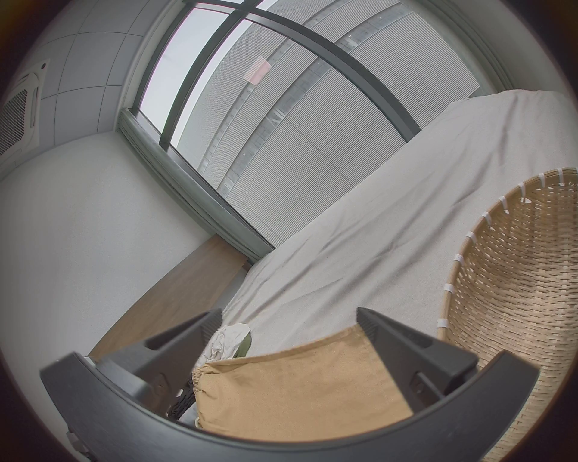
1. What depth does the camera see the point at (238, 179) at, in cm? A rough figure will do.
Approximately 123 centimetres
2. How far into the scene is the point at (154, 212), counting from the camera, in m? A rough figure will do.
Approximately 1.12 metres
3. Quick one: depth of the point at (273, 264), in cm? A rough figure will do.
Approximately 94 centimetres
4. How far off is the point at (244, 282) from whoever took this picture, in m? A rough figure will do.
Approximately 1.17 metres
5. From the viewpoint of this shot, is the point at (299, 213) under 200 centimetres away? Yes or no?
Yes
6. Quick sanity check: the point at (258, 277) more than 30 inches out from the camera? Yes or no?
Yes
